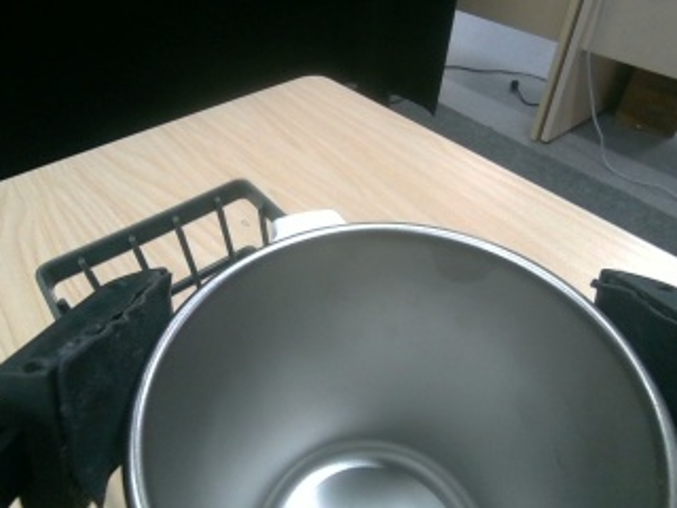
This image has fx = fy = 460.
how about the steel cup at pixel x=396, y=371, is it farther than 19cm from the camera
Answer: no
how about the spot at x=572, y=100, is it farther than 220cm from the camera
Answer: no
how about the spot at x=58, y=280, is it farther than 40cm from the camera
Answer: no
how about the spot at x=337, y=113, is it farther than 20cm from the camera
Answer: yes
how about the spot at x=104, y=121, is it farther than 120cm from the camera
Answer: no
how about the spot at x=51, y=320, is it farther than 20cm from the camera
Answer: yes
